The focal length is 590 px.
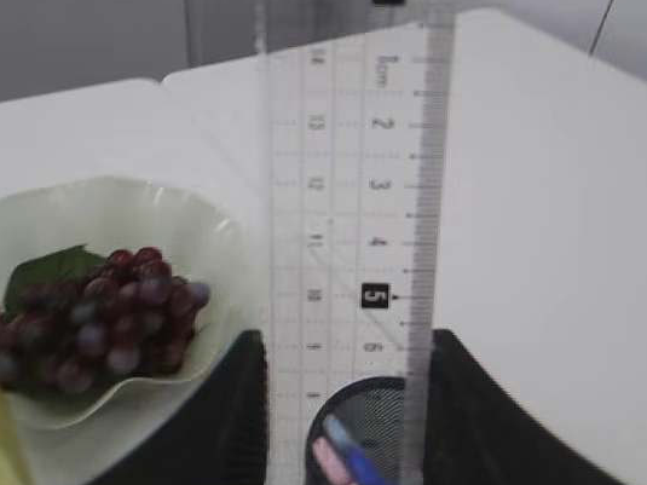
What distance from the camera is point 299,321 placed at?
104 millimetres

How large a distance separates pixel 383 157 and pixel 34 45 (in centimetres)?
117.3

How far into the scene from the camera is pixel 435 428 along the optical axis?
0.096 m

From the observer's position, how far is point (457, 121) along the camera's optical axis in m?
0.712

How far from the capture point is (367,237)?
9.8 cm

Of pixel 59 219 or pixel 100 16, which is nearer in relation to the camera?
pixel 59 219

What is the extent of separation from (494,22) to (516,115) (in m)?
0.326

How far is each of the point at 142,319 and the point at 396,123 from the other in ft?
0.901

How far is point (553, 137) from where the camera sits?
699 millimetres

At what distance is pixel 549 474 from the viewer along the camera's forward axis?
7.0cm

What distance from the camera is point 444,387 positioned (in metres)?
0.093

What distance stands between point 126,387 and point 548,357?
297 mm

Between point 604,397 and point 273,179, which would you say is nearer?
point 273,179

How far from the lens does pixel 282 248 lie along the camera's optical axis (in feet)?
0.329

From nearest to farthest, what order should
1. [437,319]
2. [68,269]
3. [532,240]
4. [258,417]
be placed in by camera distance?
1. [258,417]
2. [68,269]
3. [437,319]
4. [532,240]

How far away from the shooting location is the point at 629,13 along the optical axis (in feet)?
2.877

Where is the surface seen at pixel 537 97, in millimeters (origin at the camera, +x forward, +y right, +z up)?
(778, 285, 194)

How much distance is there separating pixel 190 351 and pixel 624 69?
0.839 m

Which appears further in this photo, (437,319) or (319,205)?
(437,319)

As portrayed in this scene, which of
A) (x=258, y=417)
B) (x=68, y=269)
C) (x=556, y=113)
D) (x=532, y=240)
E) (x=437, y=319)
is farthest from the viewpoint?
(x=556, y=113)

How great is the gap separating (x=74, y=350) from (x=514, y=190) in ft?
1.465

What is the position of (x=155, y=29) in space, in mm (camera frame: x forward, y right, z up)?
(1140, -319, 406)

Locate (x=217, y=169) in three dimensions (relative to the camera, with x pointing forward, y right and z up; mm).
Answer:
(600, -107, 73)
